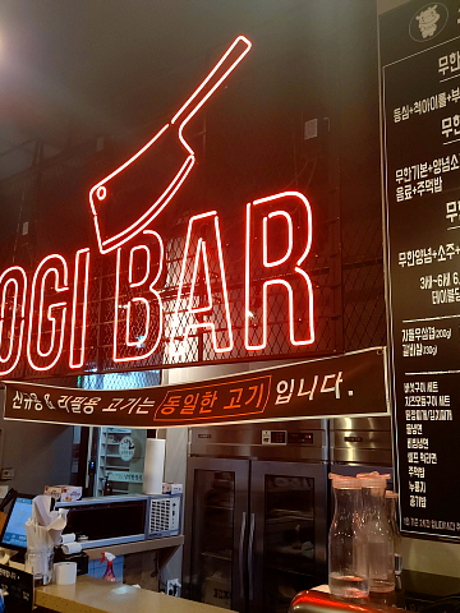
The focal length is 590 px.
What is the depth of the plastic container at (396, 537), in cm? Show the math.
Endpoints: (390, 490), (397, 575)
Physical span ≈ 22.5 cm
Span in pixels = √((397 − 390)² + (575 − 490)²) = 85 px
Depth = focal length × physical span ÷ span in pixels = 590 × 22.5 ÷ 85 = 156.2 cm
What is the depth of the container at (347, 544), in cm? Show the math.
Endpoints: (345, 475), (349, 599)
Physical span ≈ 28.3 cm
Span in pixels = √((349 − 345)² + (599 − 475)²) = 124 px
Depth = focal length × physical span ÷ span in pixels = 590 × 28.3 ÷ 124 = 134.7 cm
